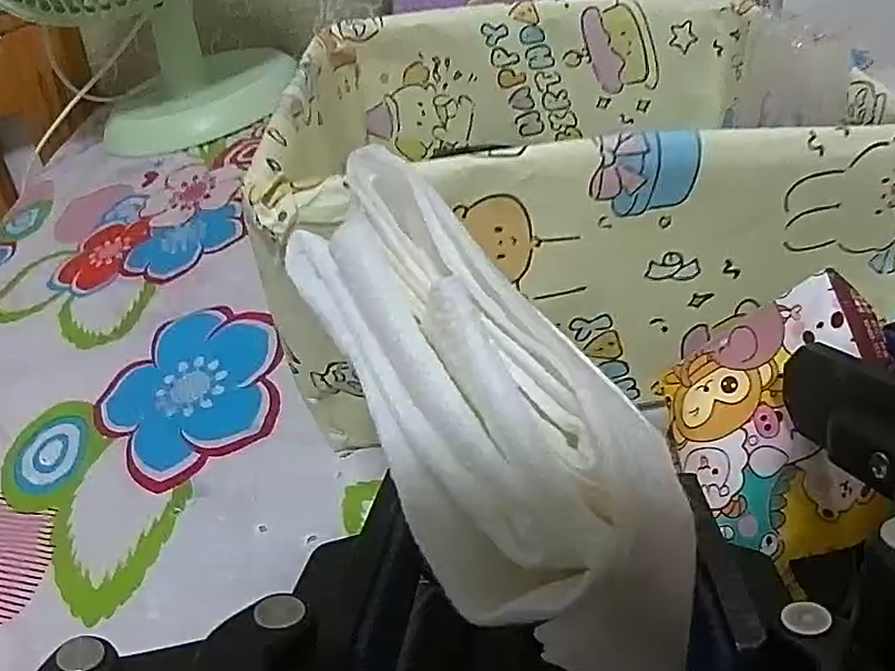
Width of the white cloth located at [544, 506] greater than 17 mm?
yes
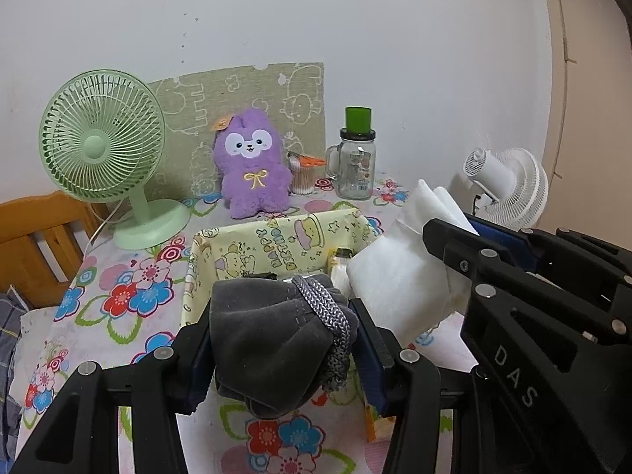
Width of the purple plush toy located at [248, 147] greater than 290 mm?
no
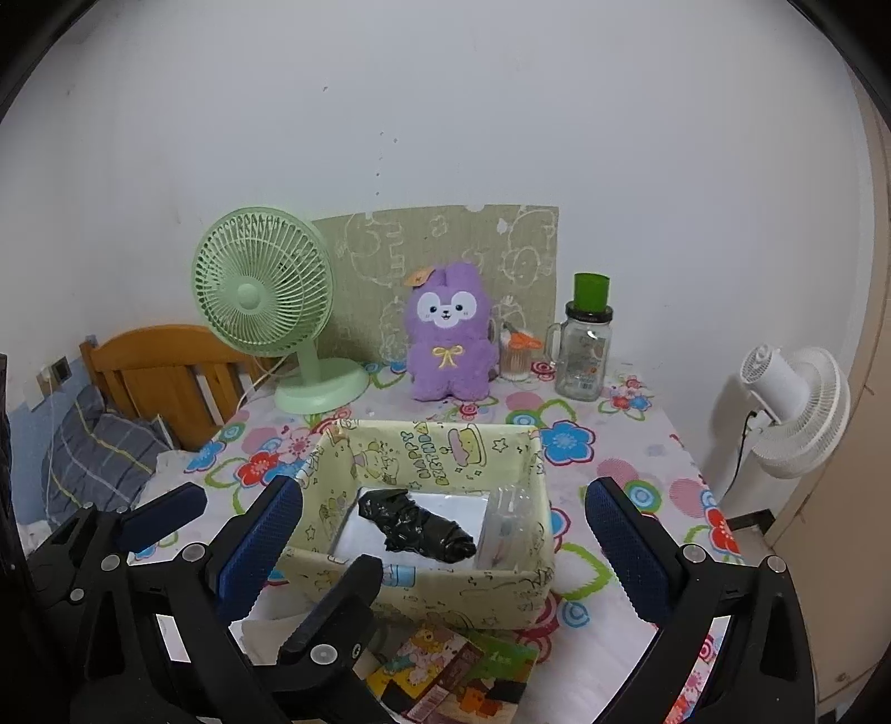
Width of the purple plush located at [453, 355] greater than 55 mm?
yes
